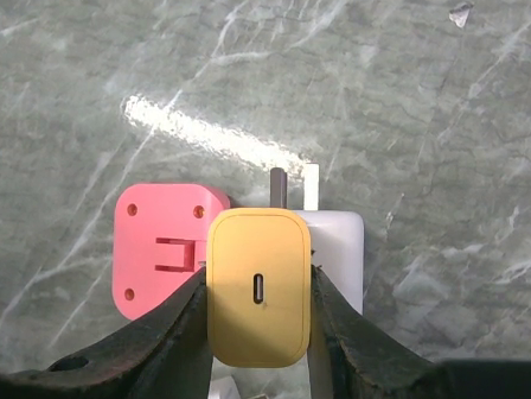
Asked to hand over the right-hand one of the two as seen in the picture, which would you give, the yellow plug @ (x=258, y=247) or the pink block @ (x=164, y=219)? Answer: the yellow plug
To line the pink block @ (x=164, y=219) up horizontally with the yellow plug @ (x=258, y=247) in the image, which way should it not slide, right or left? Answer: left
